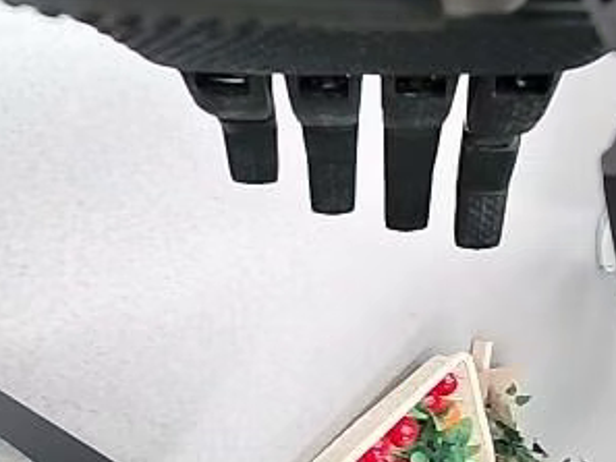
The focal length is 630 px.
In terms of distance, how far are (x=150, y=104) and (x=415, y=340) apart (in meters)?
0.611

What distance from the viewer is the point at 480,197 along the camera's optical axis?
0.159 meters

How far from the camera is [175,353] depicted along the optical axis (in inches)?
29.19

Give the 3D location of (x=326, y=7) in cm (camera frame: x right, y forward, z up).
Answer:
(0.2, 6.6, 2.3)

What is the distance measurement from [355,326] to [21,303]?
489mm

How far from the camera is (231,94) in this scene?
126 millimetres

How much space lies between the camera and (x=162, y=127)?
0.699 meters

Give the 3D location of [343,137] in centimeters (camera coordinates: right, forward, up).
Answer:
(0.9, 14.7, 2.2)

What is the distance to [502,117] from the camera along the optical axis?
11.6cm

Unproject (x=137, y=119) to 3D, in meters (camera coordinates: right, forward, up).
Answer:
(-0.174, 0.677, 0.114)

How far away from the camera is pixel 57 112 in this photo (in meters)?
0.618

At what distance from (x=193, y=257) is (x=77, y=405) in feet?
0.657

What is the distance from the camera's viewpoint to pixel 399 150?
141 mm

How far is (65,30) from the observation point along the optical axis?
24.22 inches

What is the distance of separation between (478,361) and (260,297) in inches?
22.89

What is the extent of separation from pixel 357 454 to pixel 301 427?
0.102 metres

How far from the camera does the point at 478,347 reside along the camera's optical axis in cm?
121.0
